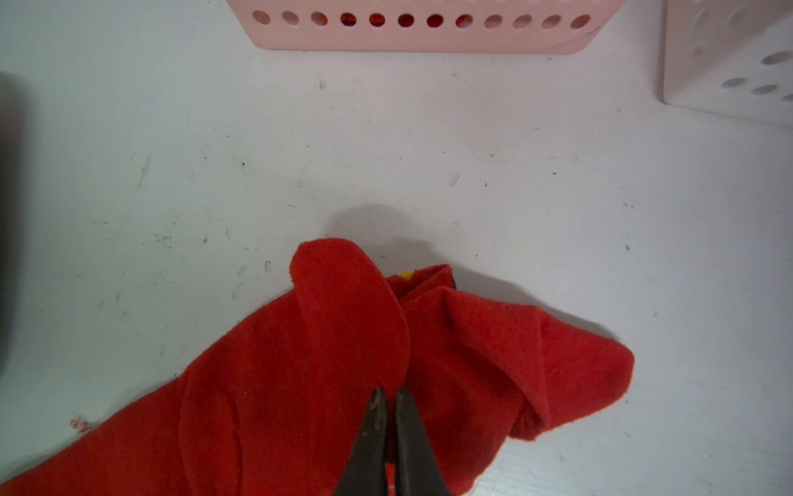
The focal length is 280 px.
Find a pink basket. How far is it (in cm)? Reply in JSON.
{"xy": [491, 26], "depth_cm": 14.4}
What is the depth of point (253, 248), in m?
0.148
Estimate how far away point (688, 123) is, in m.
0.155
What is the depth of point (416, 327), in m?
0.112
